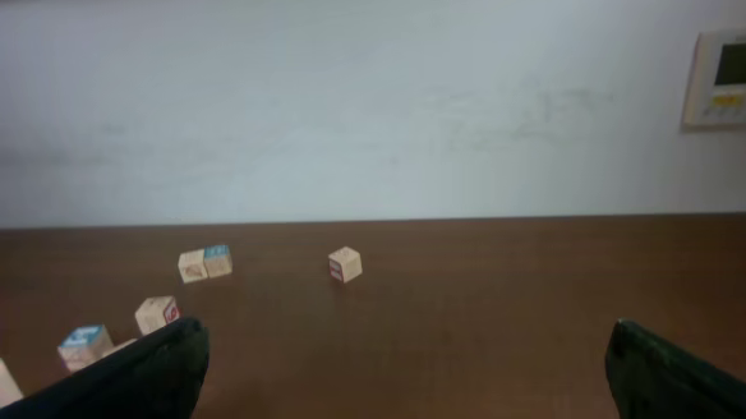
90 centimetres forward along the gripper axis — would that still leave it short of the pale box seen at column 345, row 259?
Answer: no
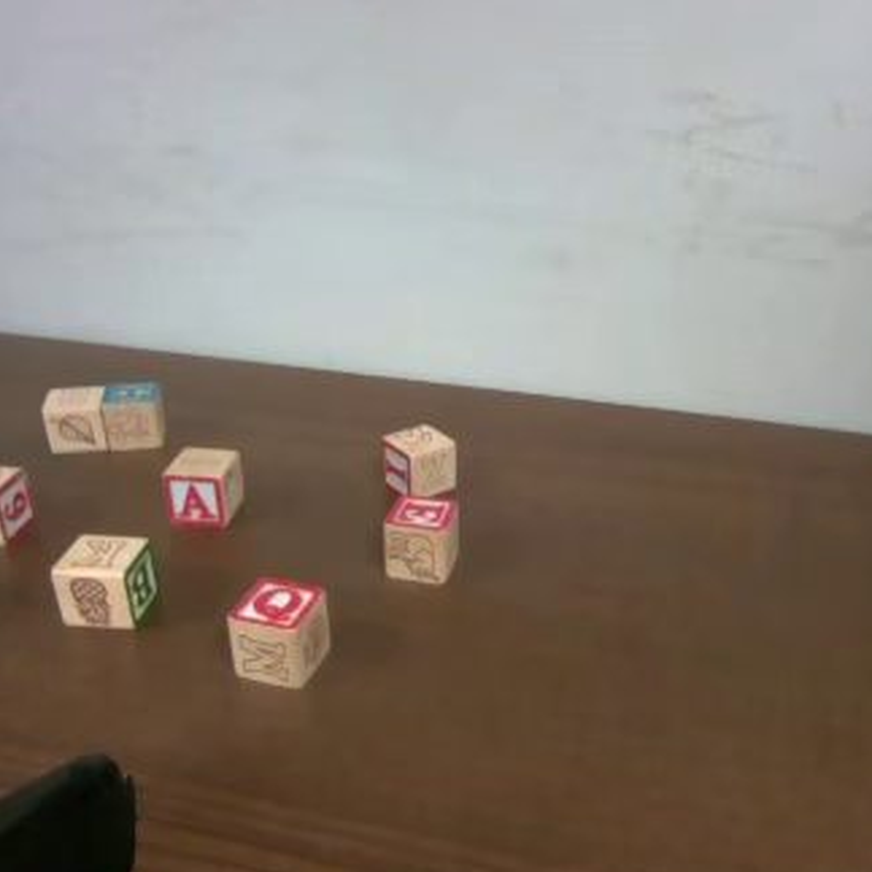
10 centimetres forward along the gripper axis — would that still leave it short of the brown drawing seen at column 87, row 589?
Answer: yes
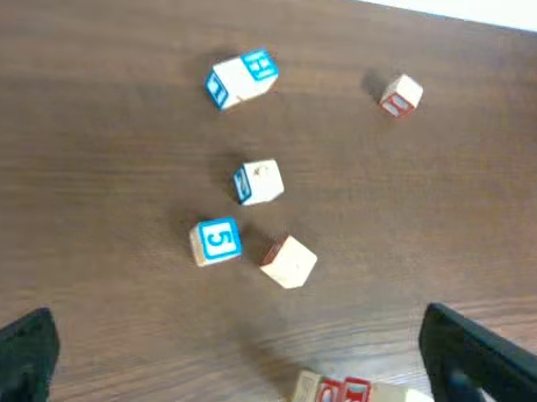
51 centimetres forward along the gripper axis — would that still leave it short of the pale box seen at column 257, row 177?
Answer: no
